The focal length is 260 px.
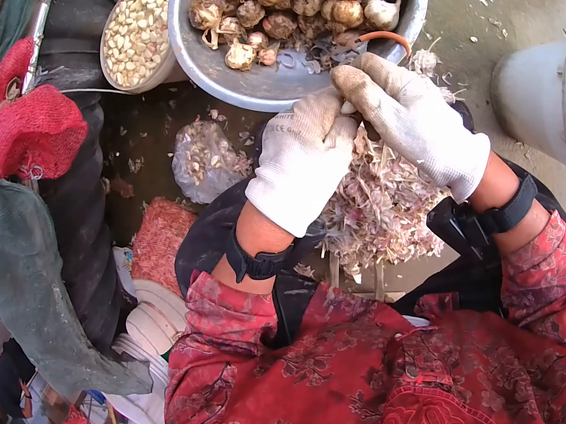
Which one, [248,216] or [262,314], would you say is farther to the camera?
[262,314]

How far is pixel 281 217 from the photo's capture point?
0.204 metres

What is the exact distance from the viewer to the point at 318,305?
37.5cm

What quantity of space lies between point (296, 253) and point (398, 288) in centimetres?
68.6

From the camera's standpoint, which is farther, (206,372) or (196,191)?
(196,191)

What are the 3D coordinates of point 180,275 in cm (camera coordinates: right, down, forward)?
(-13.6, 8.1, 31.4)

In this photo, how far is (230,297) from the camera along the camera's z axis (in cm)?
24.6

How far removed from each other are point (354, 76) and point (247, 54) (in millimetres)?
202

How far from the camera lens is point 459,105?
0.474 m

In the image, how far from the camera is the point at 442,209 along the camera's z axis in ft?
0.653

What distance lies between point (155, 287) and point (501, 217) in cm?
78.6

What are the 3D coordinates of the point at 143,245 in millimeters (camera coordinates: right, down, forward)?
(-428, 103, 707)

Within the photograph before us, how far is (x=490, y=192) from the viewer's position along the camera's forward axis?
0.149 m

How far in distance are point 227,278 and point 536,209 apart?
11.47 inches

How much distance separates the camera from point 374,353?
210mm

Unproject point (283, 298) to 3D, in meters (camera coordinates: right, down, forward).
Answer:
(-0.001, 0.122, 0.355)

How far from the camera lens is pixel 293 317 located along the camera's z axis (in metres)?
0.351

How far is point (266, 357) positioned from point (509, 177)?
0.290m

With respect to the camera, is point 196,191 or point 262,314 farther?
point 196,191

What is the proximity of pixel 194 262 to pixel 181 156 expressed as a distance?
1.676 feet

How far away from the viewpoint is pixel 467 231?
183 mm
